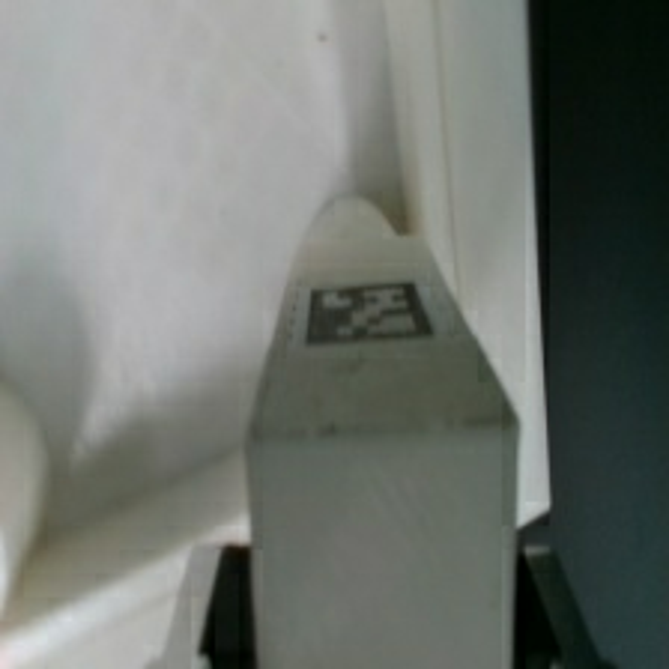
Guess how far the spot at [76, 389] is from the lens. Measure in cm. 14.3cm
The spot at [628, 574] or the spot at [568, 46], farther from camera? the spot at [628, 574]
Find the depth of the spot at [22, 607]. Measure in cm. 13.4cm
